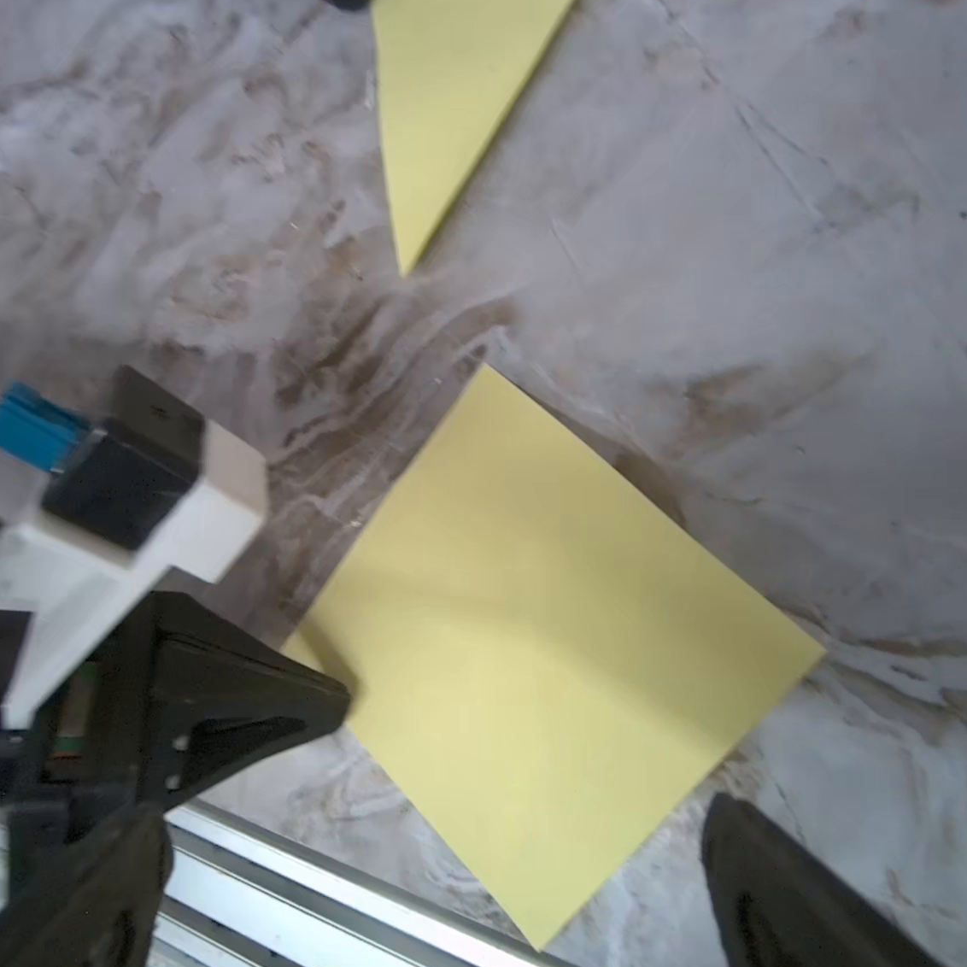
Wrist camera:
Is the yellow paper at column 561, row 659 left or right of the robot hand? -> right
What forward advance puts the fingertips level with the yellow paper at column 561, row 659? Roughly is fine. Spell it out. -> one hundred three millimetres
